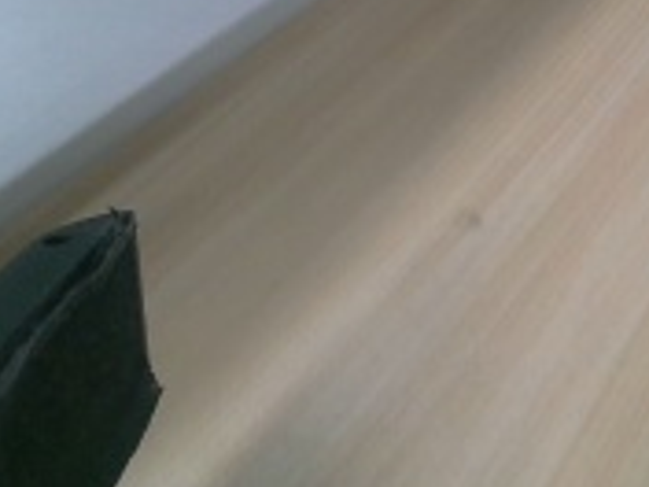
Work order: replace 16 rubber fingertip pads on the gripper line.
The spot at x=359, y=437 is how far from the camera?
0.151 metres
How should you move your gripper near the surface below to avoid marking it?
Slowly, without scraping it
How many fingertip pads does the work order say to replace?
16 pads
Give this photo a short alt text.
Blurry close-up of pale wood-grain surface
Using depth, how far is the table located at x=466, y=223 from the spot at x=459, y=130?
0.028 metres
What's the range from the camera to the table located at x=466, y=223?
0.181 metres
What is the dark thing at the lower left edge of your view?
It looks like the tip of one of my gripper's fingers.
